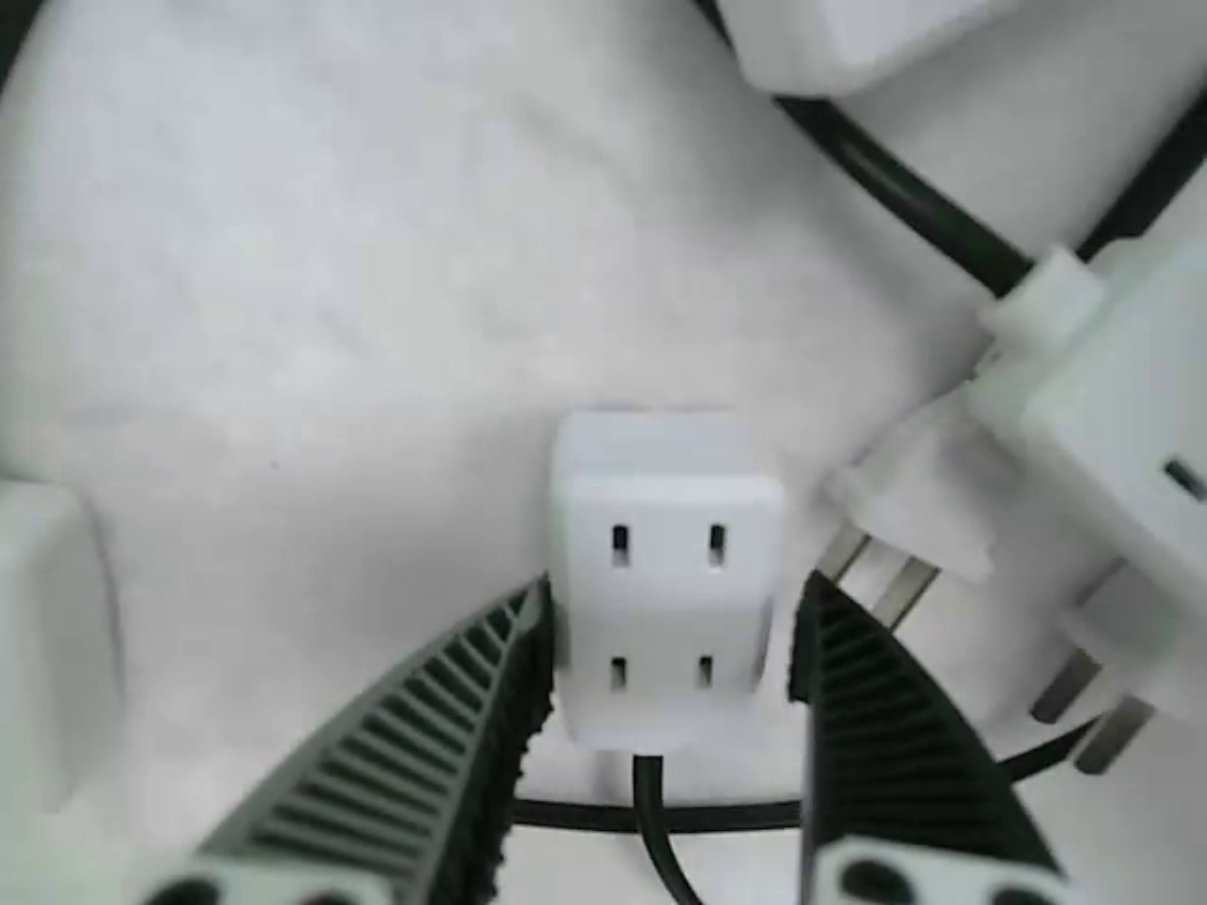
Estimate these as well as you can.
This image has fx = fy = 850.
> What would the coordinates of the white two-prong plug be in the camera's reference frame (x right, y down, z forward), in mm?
(47, 4, 123)
